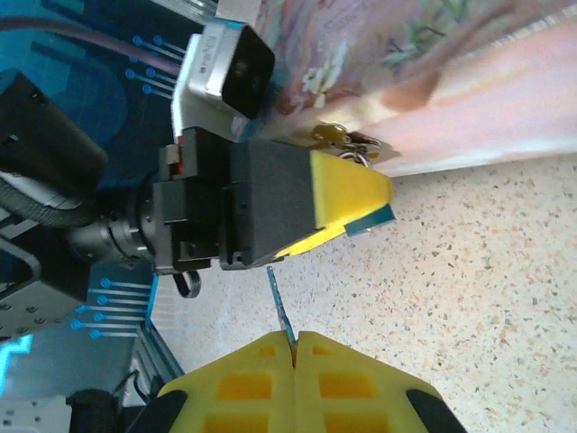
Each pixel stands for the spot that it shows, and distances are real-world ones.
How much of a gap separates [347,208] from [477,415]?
122mm

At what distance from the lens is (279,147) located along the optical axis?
0.161 metres

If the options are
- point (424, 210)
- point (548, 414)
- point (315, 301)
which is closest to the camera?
point (548, 414)

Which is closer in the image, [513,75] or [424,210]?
[513,75]

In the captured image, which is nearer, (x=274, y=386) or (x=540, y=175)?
(x=274, y=386)

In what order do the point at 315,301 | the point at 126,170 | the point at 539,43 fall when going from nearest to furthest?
the point at 539,43
the point at 315,301
the point at 126,170

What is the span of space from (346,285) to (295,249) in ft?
0.345

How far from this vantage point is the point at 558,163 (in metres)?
0.163

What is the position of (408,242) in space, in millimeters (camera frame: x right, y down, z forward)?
(76, 14, 226)

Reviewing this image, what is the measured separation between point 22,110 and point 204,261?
4.28 inches

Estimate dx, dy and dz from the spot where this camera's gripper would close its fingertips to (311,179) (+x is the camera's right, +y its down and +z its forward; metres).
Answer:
(0.008, -0.052, 0.061)

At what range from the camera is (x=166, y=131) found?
79.8 centimetres

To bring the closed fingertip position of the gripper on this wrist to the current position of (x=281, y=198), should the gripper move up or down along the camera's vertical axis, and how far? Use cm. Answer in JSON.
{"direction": "up", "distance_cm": 4.5}

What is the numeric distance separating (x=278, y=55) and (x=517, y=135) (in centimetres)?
14.7

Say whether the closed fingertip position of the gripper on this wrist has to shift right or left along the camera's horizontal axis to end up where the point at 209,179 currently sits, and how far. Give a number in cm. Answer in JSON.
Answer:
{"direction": "left", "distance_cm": 3.9}

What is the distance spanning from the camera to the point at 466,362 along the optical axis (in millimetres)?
181

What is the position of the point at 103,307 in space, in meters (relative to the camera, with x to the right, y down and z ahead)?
(-0.399, 0.186, 0.750)

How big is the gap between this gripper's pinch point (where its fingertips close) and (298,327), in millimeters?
218

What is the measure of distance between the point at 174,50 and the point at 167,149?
0.752 m

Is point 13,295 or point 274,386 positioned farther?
point 13,295

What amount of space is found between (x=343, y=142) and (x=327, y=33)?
59mm

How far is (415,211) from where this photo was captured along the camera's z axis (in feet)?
0.740

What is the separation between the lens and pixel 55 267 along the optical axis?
21.1 centimetres

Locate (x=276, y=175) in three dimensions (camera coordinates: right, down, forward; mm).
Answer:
(-6, -20, 161)

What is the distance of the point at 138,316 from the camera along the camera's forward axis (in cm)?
78.9

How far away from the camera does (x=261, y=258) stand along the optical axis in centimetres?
16.4

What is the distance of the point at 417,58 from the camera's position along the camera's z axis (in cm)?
12.3
